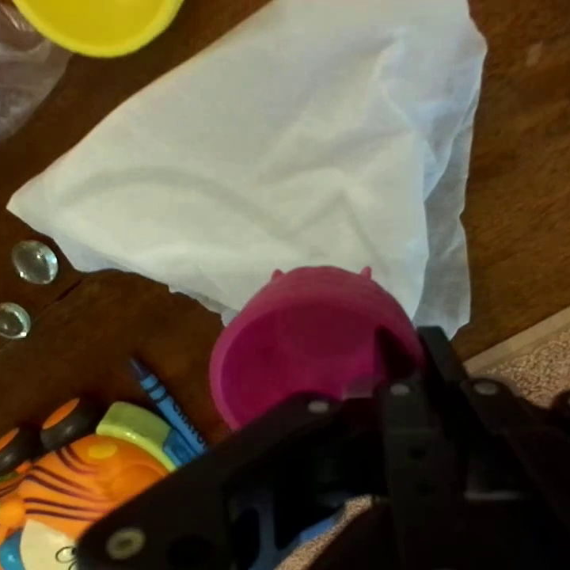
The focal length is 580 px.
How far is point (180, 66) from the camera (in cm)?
21.3
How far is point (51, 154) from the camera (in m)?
0.242
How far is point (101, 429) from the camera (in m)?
0.270
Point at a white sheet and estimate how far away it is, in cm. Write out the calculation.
Pixel: (274, 174)
Endpoints: (76, 144), (468, 169)
Span in the image = sqrt((468 - 76)^2 + (169 - 144)^2) = 393 px
True span: about 15.1 cm
Distance = focal length * true span / span in the image = 580 * 15.1 / 393 = 22.3 cm
